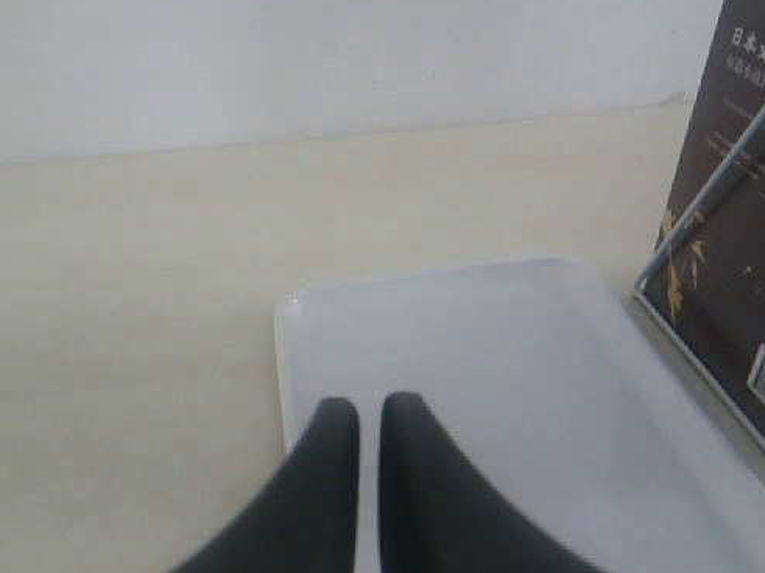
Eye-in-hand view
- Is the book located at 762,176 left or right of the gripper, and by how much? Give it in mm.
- Looks like 178 mm right.
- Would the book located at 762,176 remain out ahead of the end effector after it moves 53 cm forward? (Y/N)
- N
